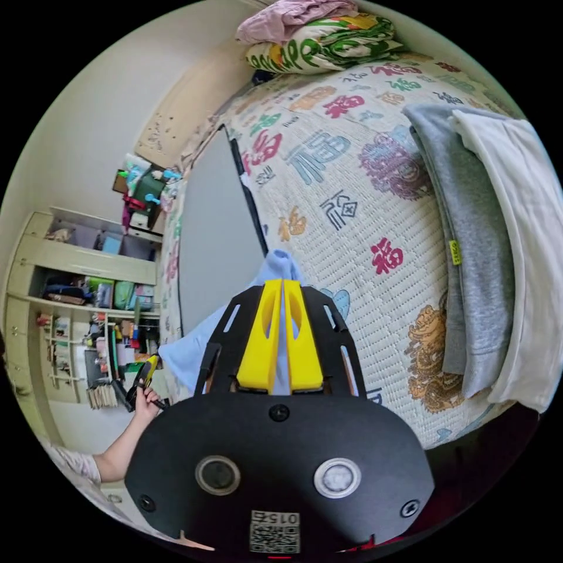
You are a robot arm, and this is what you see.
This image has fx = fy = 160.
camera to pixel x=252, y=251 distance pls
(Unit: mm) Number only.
483
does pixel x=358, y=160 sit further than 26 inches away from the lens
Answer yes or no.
No
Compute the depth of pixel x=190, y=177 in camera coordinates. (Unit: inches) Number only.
46.2
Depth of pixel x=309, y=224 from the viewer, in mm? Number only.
386
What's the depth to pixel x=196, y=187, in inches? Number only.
37.9
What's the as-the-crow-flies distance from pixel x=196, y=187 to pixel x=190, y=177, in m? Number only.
0.430
